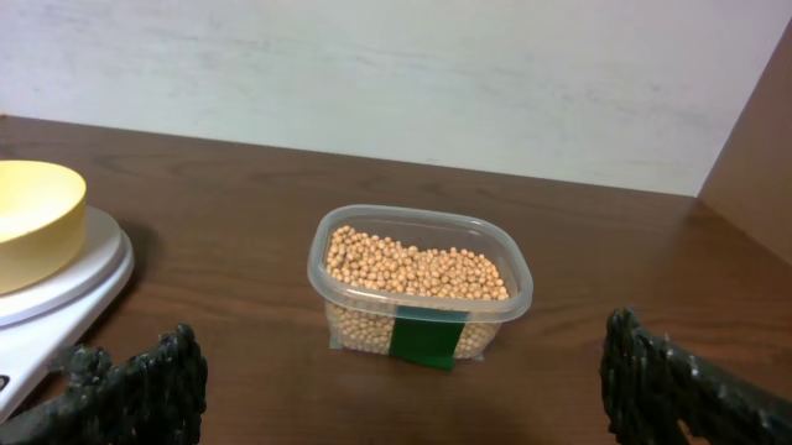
[request] How much lateral travel brings the tool tip in line with the white scale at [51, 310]?
[reply] The lateral offset of the white scale from the gripper fingertips is 0.226 m to the left.
[request] For alignment with the pale yellow bowl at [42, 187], would you move the gripper left or right?
[reply] To center on the pale yellow bowl, the arm must translate left.
[request] what is distance of the white scale to the camera
[reply] From where the picture was taken, the white scale is about 0.263 m away.
[request] How deep is the pale yellow bowl relative to the fingertips, in the gripper's pointing direction?
[reply] Only counting the approach direction, the pale yellow bowl is forward of the fingertip plane by 0.210 m.
